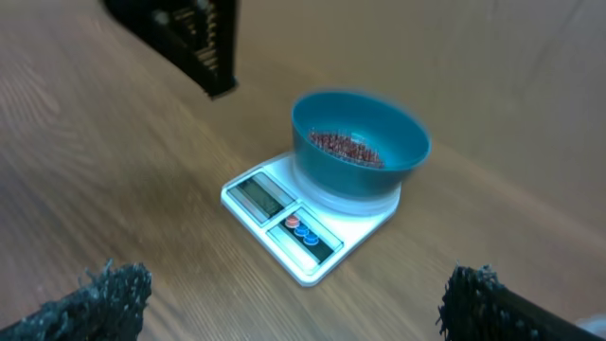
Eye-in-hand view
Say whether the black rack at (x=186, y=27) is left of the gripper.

Yes.

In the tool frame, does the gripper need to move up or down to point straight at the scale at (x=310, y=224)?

You'd move down.

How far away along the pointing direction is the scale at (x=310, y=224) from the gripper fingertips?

About 212 millimetres along the axis.

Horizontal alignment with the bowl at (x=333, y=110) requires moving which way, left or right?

Right, judging by the image.

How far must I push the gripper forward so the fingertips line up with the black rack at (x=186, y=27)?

110 millimetres along the approach axis.

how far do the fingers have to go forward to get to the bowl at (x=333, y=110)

Something like 355 millimetres.

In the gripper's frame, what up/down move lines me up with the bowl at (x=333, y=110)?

Move the gripper 33 millimetres down.

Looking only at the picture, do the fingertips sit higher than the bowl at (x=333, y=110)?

No.

